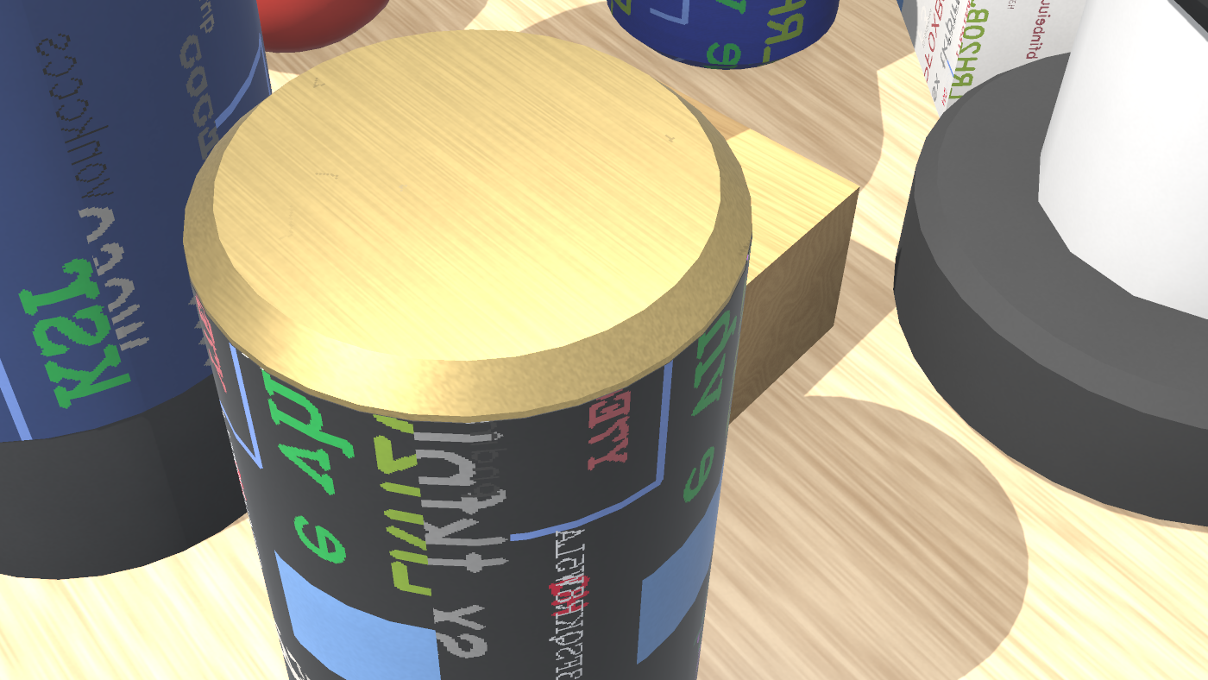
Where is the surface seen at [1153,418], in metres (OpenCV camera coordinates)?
(0.099, 0.014, 0.272)

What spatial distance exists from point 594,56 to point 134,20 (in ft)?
0.223

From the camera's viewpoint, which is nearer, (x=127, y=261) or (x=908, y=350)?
(x=127, y=261)

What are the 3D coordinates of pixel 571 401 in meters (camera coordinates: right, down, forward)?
(-0.003, 0.006, 0.155)

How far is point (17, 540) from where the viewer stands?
0.886 ft

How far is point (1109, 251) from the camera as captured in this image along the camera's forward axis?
0.940ft

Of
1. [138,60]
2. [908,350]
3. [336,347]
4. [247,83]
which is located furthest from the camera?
[908,350]

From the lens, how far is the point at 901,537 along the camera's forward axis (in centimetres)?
29.0

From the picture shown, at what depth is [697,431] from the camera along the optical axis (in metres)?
0.176

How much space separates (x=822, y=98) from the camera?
15.13 inches

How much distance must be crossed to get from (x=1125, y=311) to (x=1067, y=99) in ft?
0.138

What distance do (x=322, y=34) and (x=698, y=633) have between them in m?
0.209

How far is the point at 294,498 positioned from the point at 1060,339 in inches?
6.32

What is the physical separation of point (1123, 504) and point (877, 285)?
0.076 meters

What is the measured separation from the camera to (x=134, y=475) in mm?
264

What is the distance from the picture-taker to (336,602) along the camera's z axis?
18.6cm

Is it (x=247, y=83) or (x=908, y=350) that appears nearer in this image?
(x=247, y=83)

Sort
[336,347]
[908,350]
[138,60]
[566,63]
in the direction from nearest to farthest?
1. [336,347]
2. [566,63]
3. [138,60]
4. [908,350]

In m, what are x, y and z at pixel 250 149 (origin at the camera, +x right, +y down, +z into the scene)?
(-0.041, -0.022, 0.175)

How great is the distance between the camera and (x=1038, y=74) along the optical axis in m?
0.335

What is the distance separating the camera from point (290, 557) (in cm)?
18.6

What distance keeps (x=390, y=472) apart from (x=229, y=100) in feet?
0.323
